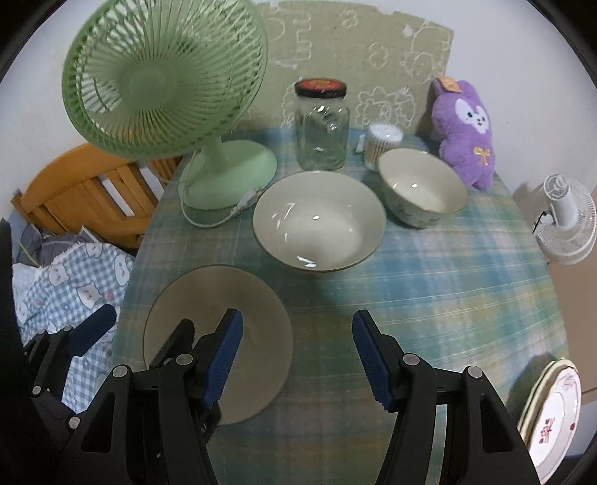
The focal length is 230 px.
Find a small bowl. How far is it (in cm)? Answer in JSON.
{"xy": [316, 221], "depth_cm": 25.9}
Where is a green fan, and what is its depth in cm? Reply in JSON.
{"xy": [185, 90], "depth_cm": 14.3}
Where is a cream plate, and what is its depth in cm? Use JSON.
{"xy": [202, 295], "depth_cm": 18.2}
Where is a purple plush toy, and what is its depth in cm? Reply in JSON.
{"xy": [459, 115], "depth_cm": 26.6}
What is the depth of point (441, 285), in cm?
23.9
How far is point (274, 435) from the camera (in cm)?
16.7
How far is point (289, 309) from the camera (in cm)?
23.7
